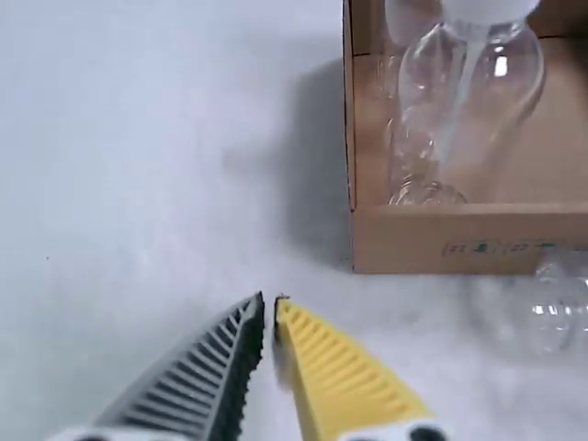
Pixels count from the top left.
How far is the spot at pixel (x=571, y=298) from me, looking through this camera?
0.16m
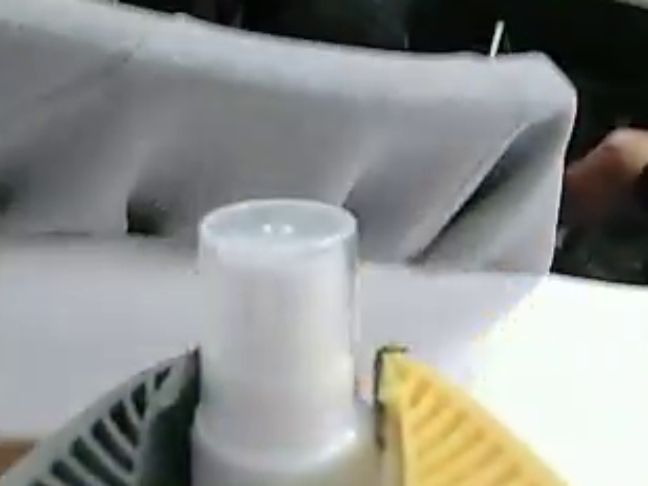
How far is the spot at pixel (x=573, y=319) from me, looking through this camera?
0.66m
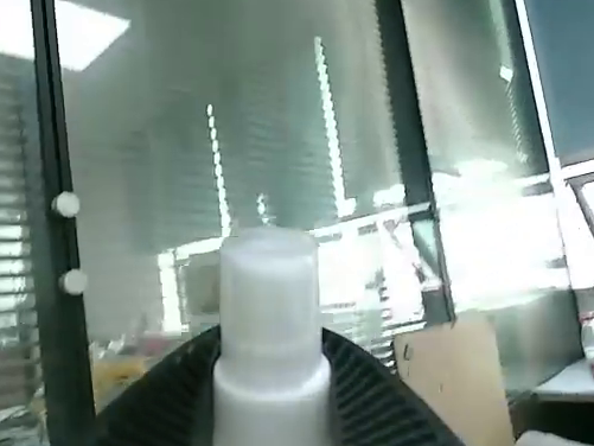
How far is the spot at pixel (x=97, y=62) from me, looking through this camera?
0.75m
